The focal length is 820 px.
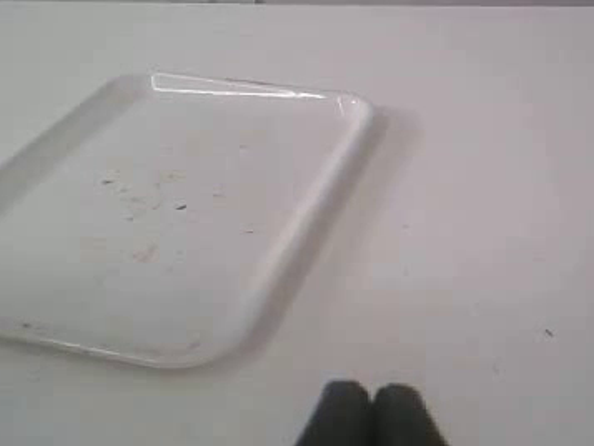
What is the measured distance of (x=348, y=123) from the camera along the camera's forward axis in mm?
530

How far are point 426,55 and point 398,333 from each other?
0.314 metres

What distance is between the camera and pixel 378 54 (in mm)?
628

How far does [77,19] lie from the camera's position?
727 millimetres

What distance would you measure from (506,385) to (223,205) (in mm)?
196

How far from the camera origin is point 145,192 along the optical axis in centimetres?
47.9

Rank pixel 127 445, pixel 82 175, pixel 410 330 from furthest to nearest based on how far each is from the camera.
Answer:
pixel 82 175 → pixel 410 330 → pixel 127 445

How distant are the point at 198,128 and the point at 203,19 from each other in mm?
208

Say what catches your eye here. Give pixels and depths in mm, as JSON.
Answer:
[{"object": "tray", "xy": [122, 222], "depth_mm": 455}]

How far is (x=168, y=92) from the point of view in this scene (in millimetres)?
587

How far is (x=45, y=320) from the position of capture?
0.392 m

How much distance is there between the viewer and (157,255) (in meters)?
0.426

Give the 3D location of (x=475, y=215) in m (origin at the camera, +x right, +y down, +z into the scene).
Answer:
(0.096, -0.004, 0.438)

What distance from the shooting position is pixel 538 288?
38.4 centimetres

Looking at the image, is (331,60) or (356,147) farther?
(331,60)

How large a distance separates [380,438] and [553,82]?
0.516 metres

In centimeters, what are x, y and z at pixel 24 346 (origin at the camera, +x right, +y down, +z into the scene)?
(-12.1, 5.5, 37.9)

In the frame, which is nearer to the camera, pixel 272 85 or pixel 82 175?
pixel 82 175
